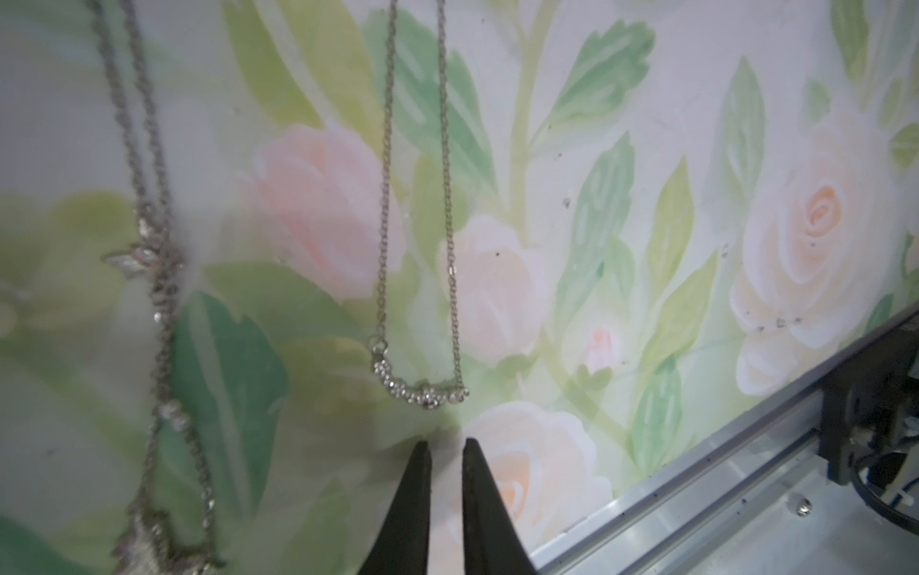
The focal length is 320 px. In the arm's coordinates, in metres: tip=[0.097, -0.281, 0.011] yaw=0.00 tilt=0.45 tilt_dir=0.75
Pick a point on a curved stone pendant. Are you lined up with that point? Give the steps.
Curved stone pendant: at (422, 391)
Going straight down, the gripper lands at: (444, 449)
Error right in the picture ≈ -0.007 m
Error up in the picture ≈ 0.020 m
Picture right, in the arm's axes = (cos(yaw), sin(yaw)) = (cos(0.00), sin(0.00)) = (1.000, 0.000)
Picture up, in the arm's axes = (-sin(yaw), cos(yaw)) = (0.000, 1.000)
Move = error right * picture right + error up * picture up = -0.007 * (1.000, 0.000) + 0.020 * (0.000, 1.000) = (-0.007, 0.020) m
Target = tip + move = (0.097, -0.281) + (-0.007, 0.020) = (0.090, -0.261) m
Distance to move = sqrt((-0.007)^2 + 0.020^2) = 0.021 m
Lined up (within 0.02 m)? 0.021 >= 0.02, so no
